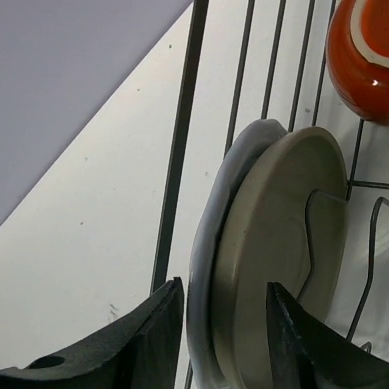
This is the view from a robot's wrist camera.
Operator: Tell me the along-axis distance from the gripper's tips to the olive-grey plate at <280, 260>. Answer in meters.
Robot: approx. 0.038 m
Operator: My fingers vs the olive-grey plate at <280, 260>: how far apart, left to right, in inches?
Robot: 1.0 in right
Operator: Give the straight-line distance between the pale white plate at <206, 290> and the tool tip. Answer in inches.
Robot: approx. 0.3 in
